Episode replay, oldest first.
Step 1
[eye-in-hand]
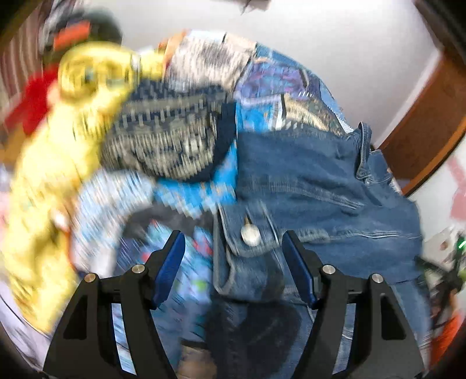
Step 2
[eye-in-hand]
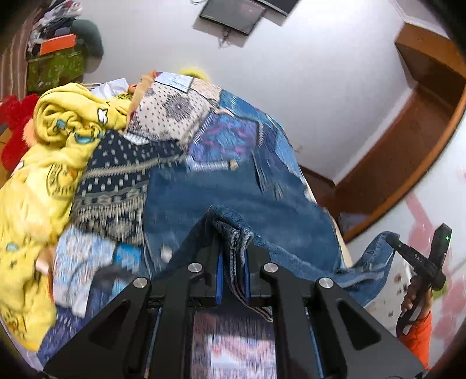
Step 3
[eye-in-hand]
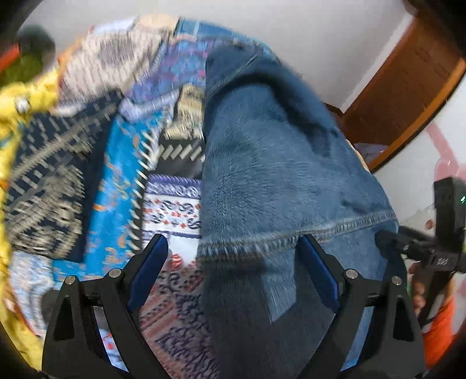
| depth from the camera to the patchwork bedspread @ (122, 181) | 15.6 cm |
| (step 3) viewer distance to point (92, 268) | 12.3 cm |
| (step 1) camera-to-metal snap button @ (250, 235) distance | 16.3 cm |
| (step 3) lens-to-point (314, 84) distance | 146.7 cm |
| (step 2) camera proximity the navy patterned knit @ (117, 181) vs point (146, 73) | the navy patterned knit @ (117, 181) |
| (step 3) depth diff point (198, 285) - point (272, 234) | 3.9 cm |
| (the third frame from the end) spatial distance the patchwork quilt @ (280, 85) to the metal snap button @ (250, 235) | 43.7 cm |
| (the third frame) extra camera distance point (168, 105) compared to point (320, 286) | 13.3 cm |
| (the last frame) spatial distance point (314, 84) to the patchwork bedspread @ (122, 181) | 192.3 cm |
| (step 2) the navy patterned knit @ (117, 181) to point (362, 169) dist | 237.5 cm |
